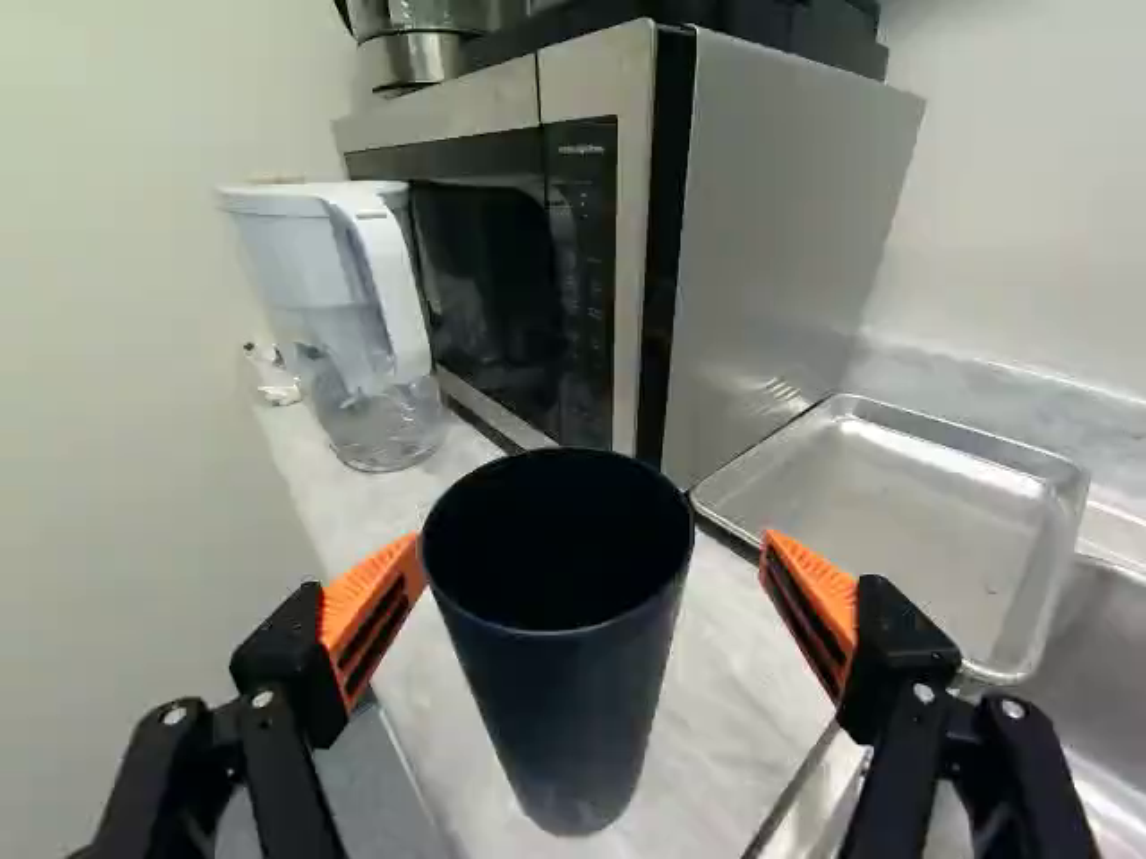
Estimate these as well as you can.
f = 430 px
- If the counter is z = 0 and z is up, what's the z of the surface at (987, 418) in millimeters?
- 24mm.
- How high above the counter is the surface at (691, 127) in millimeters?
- 281mm.
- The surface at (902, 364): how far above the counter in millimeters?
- 58mm.
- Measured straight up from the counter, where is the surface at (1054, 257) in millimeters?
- 185mm.
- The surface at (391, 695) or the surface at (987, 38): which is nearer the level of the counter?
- The surface at (391, 695).
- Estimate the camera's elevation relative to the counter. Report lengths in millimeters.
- 263mm.
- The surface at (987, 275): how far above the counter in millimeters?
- 161mm.
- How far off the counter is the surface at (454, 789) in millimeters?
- 0mm.
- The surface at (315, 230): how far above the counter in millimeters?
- 237mm.
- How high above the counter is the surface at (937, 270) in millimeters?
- 159mm.
